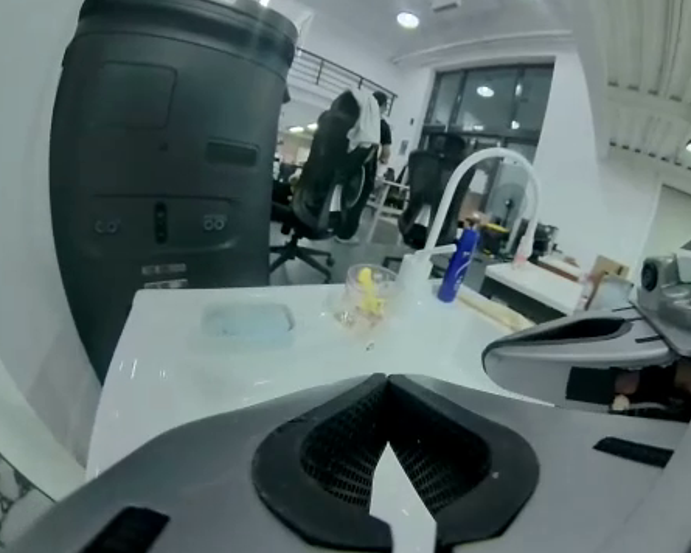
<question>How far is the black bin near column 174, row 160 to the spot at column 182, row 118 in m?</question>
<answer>0.08</answer>
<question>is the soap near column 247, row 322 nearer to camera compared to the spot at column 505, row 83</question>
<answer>yes</answer>
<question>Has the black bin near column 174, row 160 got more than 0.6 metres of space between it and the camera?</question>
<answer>no</answer>
